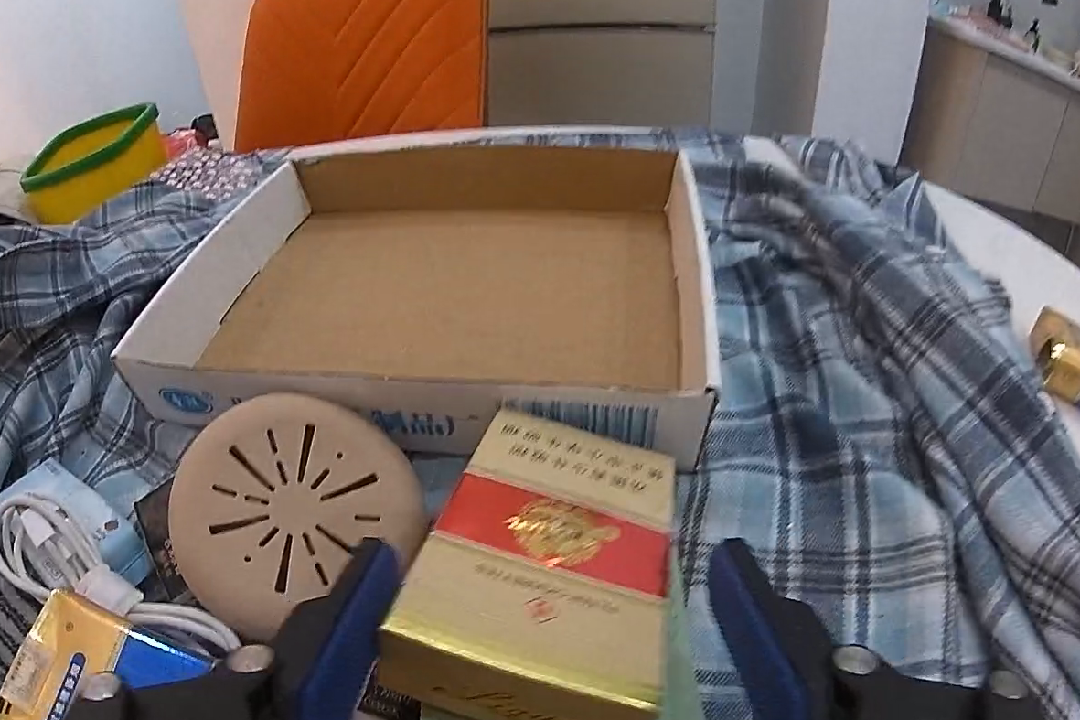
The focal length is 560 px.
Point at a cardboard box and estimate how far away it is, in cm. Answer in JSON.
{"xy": [525, 618], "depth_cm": 10.7}
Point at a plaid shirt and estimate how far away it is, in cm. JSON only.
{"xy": [891, 457], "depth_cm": 18.2}
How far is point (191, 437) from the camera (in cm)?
20.6
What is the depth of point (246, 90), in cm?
53.1
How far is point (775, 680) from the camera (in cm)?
7.4
